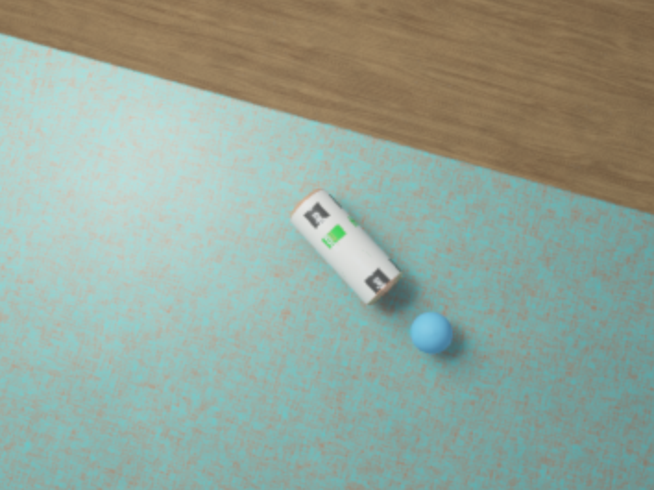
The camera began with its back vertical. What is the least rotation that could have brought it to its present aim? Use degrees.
82

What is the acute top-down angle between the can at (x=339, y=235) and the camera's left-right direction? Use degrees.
48

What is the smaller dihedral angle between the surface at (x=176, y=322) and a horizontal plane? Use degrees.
0

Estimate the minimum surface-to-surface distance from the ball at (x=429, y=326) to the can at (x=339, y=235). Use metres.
0.043

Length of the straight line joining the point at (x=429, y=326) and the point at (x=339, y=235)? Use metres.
0.136

